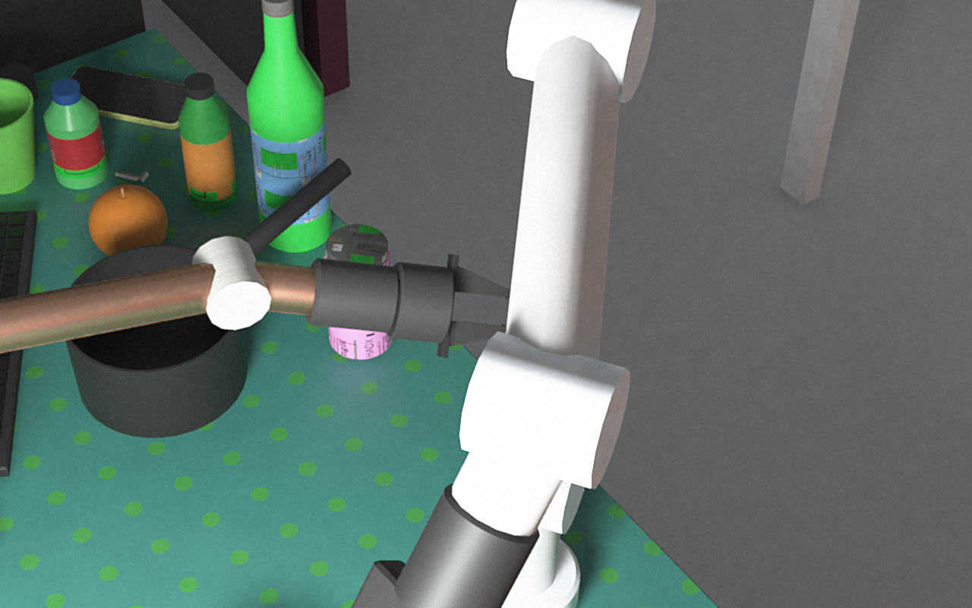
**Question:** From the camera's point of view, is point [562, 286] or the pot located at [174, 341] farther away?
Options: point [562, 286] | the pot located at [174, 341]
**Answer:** the pot located at [174, 341]

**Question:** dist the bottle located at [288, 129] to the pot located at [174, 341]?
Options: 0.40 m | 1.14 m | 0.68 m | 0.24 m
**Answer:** 0.24 m

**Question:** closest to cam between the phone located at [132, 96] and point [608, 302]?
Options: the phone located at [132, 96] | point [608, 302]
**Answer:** the phone located at [132, 96]

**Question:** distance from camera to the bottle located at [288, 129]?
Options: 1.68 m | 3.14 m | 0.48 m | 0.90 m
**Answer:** 1.68 m

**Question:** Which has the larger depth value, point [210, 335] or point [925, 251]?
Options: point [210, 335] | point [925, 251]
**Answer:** point [925, 251]

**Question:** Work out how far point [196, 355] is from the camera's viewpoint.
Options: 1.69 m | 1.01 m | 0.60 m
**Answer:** 1.69 m

